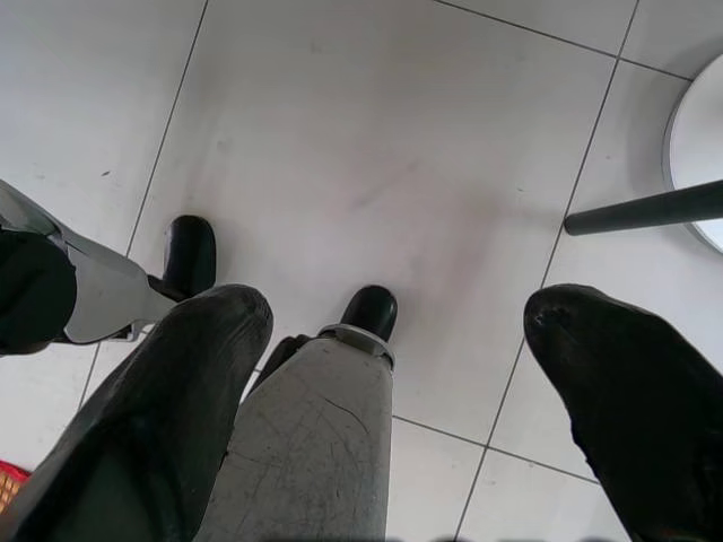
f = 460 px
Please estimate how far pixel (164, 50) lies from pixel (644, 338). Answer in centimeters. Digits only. 71.0
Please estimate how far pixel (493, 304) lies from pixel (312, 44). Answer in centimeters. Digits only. 43.4
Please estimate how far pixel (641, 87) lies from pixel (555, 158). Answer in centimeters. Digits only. 14.7
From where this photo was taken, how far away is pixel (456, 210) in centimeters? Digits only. 62.5
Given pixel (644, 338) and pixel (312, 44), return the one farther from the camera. pixel (312, 44)
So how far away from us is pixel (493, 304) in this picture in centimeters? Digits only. 62.6
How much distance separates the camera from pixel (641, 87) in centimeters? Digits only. 60.8
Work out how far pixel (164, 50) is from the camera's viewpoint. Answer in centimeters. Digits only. 62.9
